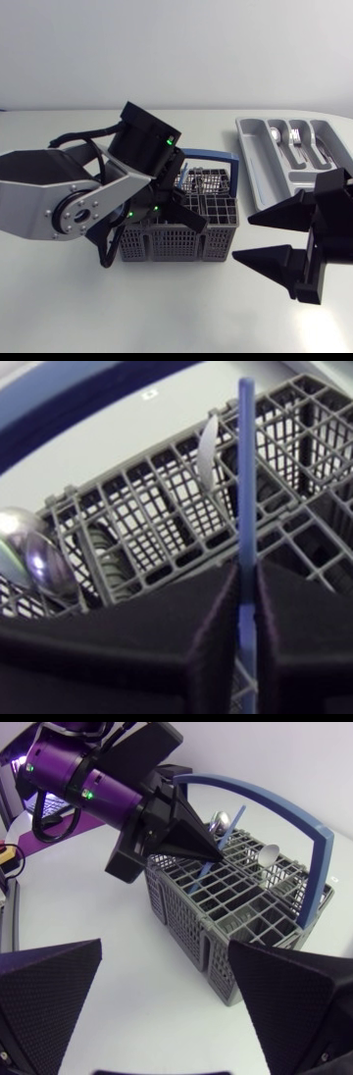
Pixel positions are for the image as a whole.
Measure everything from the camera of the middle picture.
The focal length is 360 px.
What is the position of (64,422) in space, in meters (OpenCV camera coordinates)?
(-0.021, -0.020, 0.063)

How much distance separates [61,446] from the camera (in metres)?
0.395

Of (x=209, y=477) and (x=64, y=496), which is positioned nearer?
(x=209, y=477)

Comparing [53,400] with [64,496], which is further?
[64,496]

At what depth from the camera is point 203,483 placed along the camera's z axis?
160 mm

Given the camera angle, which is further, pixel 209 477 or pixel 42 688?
pixel 209 477

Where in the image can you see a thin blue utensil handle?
(243, 487)

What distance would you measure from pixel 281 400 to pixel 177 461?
0.224ft

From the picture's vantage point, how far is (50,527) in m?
0.174

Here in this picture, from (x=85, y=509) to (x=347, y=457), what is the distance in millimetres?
129

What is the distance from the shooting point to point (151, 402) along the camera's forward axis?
0.396 meters

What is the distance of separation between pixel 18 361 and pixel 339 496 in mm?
607

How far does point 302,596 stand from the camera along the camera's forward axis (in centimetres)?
7.2

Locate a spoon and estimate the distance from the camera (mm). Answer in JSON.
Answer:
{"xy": [15, 541], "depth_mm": 146}

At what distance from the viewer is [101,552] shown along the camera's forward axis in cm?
16.3

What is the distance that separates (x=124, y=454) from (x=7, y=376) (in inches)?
13.92

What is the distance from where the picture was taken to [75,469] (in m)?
0.368

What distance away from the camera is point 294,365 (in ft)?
1.141

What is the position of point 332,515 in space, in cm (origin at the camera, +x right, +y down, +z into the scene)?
(6.8, -0.8, 14.9)
